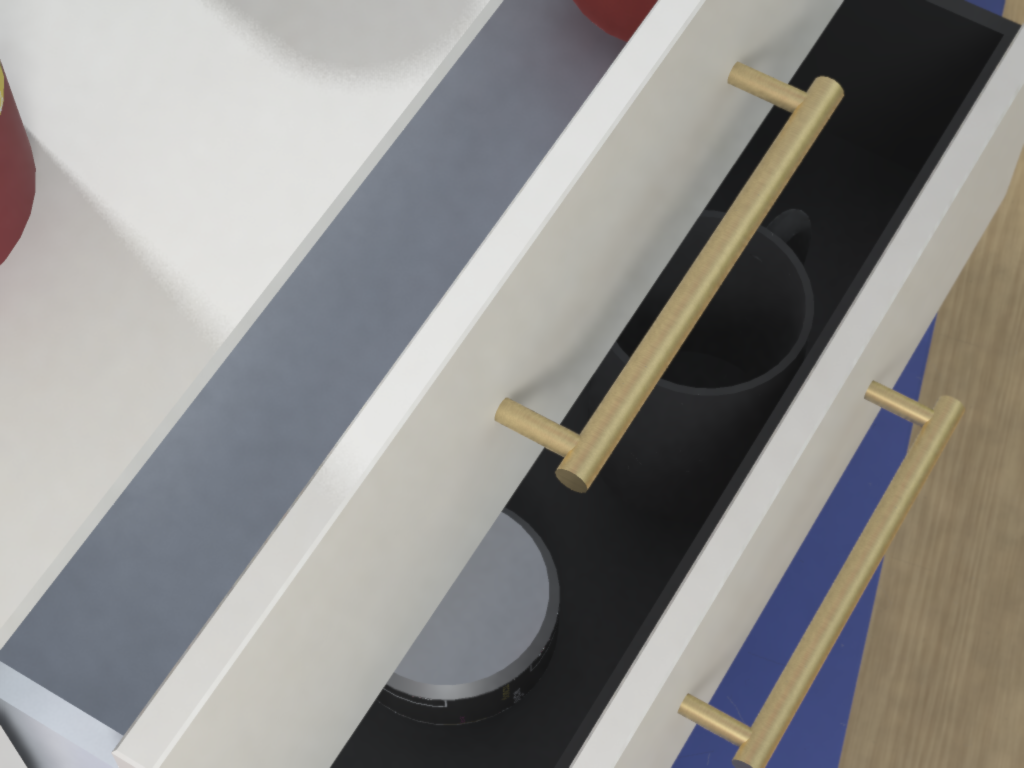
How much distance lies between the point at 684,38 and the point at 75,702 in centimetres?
27.5

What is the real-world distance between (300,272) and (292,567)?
21.9 centimetres

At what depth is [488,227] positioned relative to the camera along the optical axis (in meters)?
0.72

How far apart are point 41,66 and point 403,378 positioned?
14.2cm

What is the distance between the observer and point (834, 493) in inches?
39.65

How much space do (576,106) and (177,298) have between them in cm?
24.9

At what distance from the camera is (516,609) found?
2.528ft

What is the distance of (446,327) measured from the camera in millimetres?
548

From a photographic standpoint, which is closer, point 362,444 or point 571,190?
point 362,444

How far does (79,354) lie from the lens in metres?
0.53

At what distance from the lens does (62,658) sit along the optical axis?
644mm

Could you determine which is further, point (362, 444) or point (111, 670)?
point (111, 670)

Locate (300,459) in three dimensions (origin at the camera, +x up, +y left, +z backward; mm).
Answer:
(-25, 70, -678)

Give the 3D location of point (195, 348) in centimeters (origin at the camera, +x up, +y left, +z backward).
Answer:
(0.9, 8.2, -53.4)

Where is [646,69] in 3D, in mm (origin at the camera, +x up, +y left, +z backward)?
(90, -39, -590)

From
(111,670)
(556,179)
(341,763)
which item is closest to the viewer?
(556,179)

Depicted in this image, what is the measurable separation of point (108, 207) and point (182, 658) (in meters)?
0.13

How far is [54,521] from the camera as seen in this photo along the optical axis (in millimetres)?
509

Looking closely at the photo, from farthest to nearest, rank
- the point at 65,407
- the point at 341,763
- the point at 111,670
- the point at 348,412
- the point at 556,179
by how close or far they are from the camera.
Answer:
1. the point at 341,763
2. the point at 348,412
3. the point at 111,670
4. the point at 556,179
5. the point at 65,407

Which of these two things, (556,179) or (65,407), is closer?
(65,407)

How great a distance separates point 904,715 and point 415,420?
4.243ft

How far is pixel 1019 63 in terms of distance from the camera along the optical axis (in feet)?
2.54

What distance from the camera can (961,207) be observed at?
2.549ft
